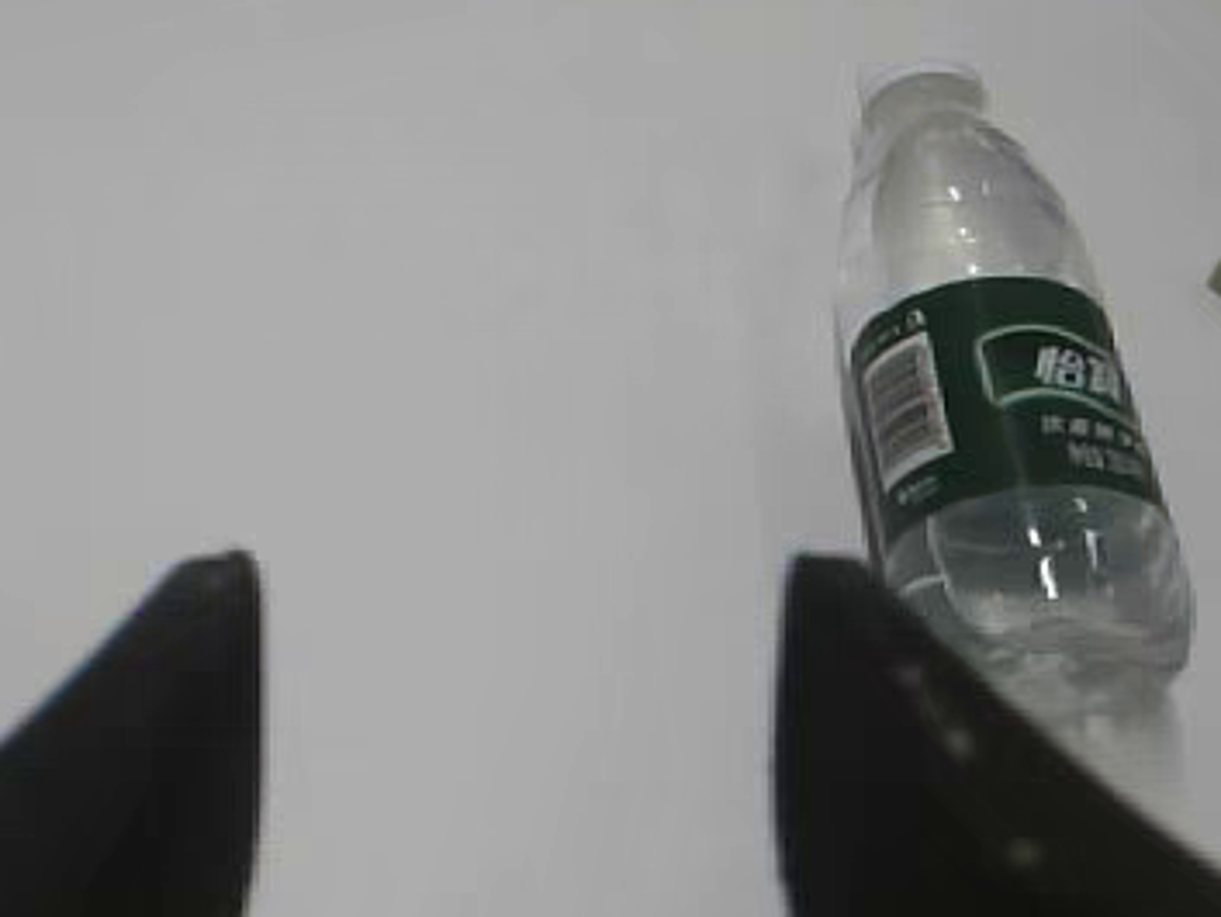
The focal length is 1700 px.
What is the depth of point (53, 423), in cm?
42.3
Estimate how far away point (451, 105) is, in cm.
49.4
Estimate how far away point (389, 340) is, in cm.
43.9
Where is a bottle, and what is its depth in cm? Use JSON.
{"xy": [1018, 527], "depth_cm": 34.3}
